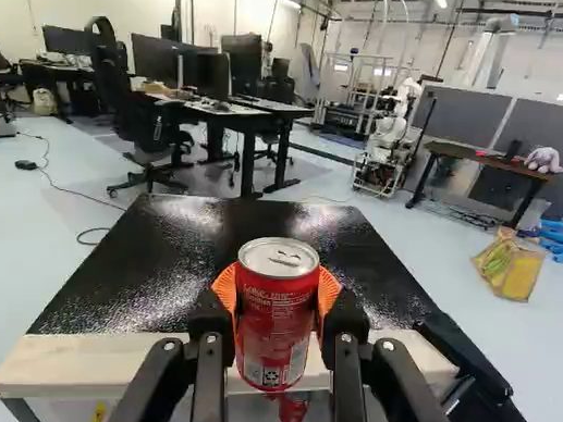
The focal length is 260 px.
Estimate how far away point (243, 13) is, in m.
5.754
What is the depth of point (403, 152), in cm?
285.8
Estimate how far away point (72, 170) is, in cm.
253.9
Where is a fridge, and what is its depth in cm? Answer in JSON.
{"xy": [126, 287], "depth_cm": 32.5}
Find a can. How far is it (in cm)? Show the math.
Location: (278, 337)
Edges: (277, 237), (277, 391)
Apparent size = 391 - 237 = 154 px
Actual size: about 11.5 cm
Distance = focal length * actual size / apparent size = 260 * 11.5 / 154 = 19.4 cm
